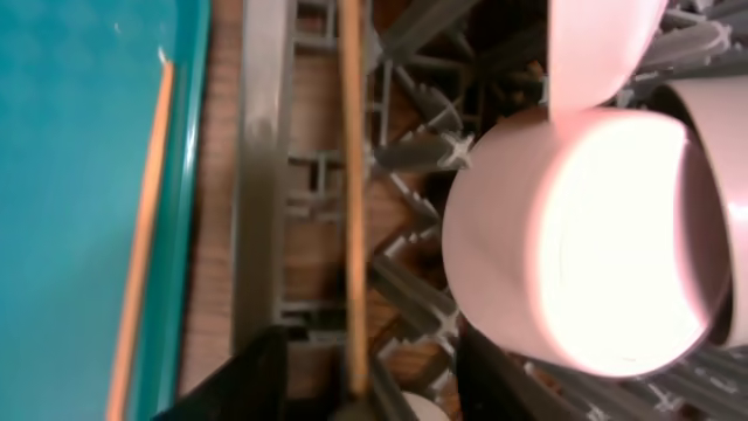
the chopstick seen at 157,146 L/R of the jaws - Left.
gripper advance to level with the chopstick seen at 157,146 - 9 centimetres.
Wrist-cam up/down from the tool axis toward the chopstick seen at 157,146 - Up.
